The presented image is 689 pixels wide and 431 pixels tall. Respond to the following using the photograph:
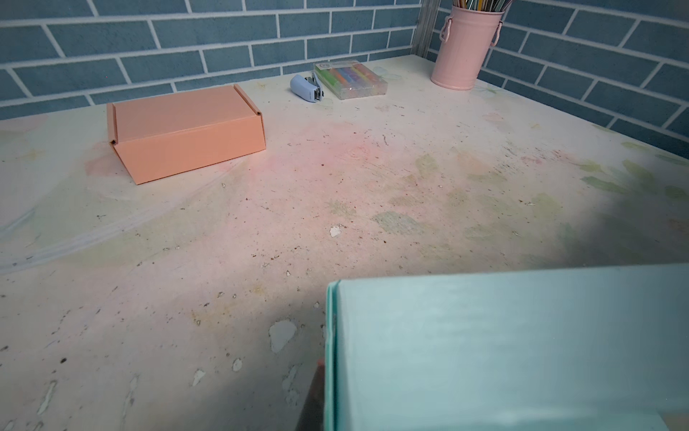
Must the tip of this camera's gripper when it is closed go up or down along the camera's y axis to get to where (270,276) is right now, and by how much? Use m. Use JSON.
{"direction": "up", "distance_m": 0.019}

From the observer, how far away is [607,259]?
234mm

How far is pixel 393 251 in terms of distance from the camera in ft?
0.734

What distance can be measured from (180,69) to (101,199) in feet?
1.039

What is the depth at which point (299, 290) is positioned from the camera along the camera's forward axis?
193 mm

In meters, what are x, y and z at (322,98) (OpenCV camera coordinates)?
(-0.023, -0.234, 0.441)

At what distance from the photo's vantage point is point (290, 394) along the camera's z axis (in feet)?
0.488

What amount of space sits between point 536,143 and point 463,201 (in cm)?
22.0

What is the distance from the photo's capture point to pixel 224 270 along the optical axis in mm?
202

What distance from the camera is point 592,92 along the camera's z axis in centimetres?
47.4

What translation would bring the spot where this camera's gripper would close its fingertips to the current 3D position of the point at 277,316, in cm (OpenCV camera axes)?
(-4.2, 0.5, 8.5)

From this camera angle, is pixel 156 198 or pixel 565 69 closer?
pixel 156 198

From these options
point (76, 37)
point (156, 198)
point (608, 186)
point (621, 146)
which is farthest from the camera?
point (621, 146)

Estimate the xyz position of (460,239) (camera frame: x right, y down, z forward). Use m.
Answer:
(0.124, 0.004, 0.238)

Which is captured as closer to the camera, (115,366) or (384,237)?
(115,366)

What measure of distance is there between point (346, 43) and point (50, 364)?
70.6cm

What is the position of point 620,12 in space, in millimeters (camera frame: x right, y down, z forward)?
(486, -356, 417)

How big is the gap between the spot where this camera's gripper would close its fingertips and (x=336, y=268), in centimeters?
11.7

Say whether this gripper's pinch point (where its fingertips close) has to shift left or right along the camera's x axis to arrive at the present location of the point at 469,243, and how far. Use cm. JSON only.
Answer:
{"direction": "right", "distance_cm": 13.3}

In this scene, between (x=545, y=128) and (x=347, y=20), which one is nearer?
(x=545, y=128)

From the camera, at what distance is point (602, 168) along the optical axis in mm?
341

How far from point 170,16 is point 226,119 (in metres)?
0.279

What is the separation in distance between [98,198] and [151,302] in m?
0.151

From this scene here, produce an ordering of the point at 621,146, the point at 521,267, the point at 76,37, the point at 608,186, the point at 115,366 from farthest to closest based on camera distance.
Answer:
the point at 621,146 > the point at 76,37 > the point at 608,186 > the point at 521,267 > the point at 115,366

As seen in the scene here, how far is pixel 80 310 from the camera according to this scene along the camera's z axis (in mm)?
175

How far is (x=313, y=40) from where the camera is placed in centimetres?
54.2

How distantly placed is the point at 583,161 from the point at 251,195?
464 mm
